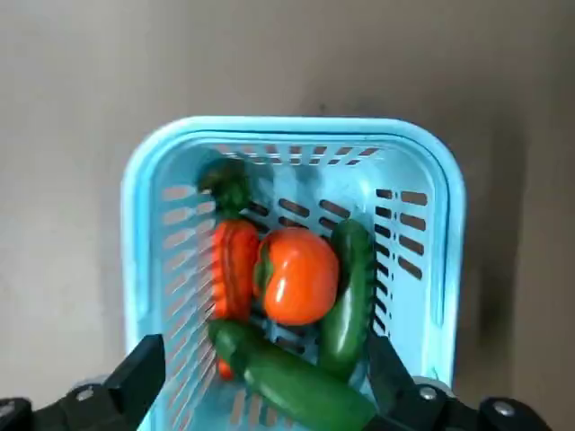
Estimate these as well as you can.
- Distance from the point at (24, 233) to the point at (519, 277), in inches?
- Roughly 20.4 inches in a straight line.
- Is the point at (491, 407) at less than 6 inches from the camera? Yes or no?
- Yes.
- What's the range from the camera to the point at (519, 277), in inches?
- I'd estimate 14.1 inches.
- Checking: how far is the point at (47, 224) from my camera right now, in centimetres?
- That's 36.0 centimetres.
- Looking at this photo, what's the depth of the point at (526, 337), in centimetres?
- I'd estimate 36.5 centimetres.
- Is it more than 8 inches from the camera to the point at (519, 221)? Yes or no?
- Yes.
